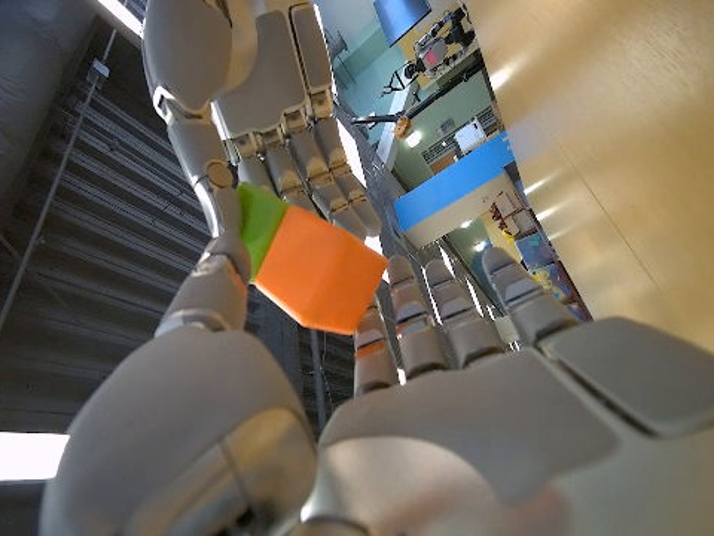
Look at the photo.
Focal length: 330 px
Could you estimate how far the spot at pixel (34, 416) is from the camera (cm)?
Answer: Looks like 191.7 centimeters.
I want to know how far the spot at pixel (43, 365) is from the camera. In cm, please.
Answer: Estimated at 206.2 centimeters.
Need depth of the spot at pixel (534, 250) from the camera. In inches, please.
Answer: The camera is 191.0 inches from the spot at pixel (534, 250).
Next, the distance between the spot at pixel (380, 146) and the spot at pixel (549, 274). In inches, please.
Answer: They're about 145.4 inches apart.
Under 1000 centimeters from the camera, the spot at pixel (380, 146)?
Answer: yes
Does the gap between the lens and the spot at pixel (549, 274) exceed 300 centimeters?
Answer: yes
